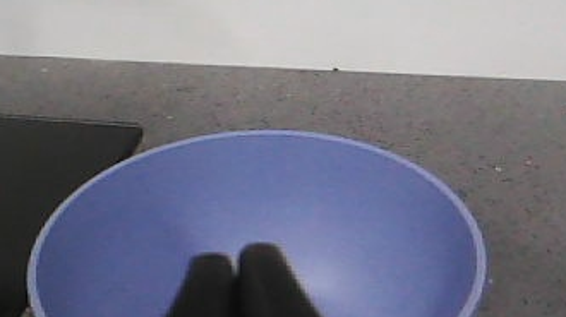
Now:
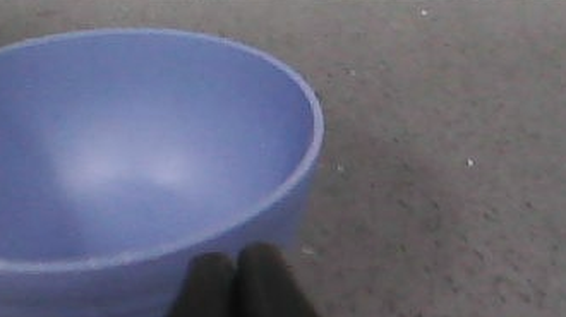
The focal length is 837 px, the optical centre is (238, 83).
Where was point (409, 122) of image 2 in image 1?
[561, 230]
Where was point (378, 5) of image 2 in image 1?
[522, 93]
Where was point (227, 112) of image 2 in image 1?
[378, 225]
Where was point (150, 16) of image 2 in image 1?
[287, 96]
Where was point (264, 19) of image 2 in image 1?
[403, 104]
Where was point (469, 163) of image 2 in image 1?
out of view
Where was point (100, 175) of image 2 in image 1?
hidden
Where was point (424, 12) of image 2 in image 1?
out of view
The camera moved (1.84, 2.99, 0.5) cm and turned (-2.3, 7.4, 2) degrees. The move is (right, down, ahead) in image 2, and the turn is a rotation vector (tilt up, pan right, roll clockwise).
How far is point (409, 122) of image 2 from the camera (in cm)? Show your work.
In image 1: (561, 230)
Lens distortion: small
Without the rotation = (561, 230) rotated by (2.3, -7.4, -2) degrees = (445, 181)
Parallax in y = 181 − 122 = 59 px
Pixels from centre = 181 − 83 = 98 px
Depth = (focal length × move down − pixels from centre × move ahead) / parallax = (837 × 2.99 − 98 × 0.5) / 59 = (2502.63 − 49) / 59 = 2453.63 / 59 = 41.6 cm
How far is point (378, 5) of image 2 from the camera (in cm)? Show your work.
In image 1: (522, 93)
Lens distortion: small
Without the rotation = (522, 93) rotated by (2.3, -7.4, -2) degrees = (406, 52)
Parallax in y = 52 − 5 = 47 px
Pixels from centre = 52 − 83 = -31 px
Depth = (focal length × move down − pixels from centre × move ahead) / parallax = (837 × 2.99 − (-31) × 0.5) / 47 = (2502.63 − (-15.5)) / 47 = 2518.13 / 47 = 53.6 cm
